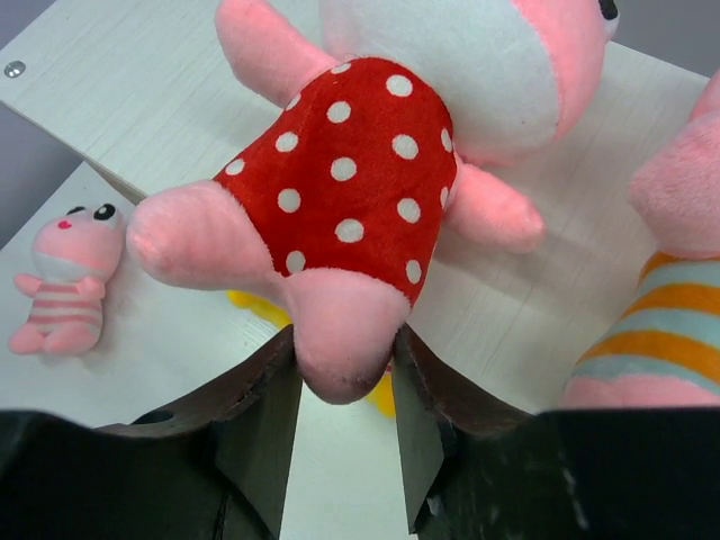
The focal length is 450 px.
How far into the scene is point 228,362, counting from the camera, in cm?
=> That's 53.5cm.
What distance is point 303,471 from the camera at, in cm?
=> About 48.6cm from the camera.
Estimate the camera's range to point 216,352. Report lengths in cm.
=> Point 216,352 sits about 54.1cm away.
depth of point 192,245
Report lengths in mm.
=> The camera is 119mm from point 192,245.
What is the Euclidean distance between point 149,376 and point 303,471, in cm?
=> Just about 22.1cm.
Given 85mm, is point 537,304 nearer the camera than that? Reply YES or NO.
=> NO
